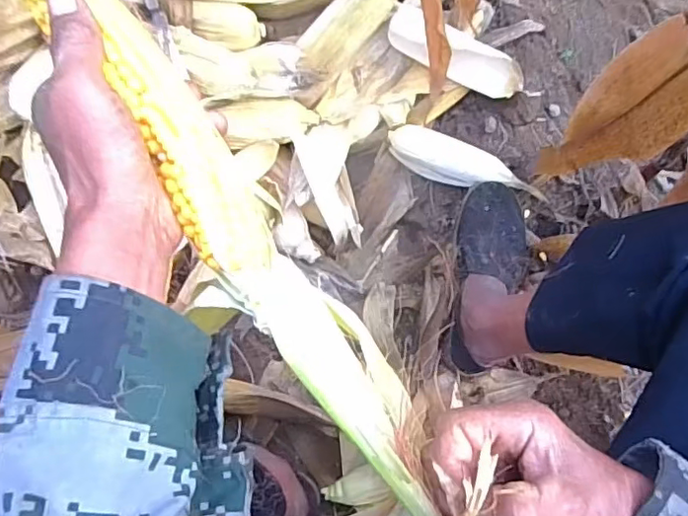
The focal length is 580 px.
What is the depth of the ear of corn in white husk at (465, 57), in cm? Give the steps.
Endpoints: (390, 18), (521, 90)
Physical span ≈ 21.5 cm
Span in the image = sqrt((521 - 390)^2 + (90 - 18)^2) = 149 px
Depth = focal length * physical span / span in the image = 580 * 21.5 / 149 = 83.7 cm
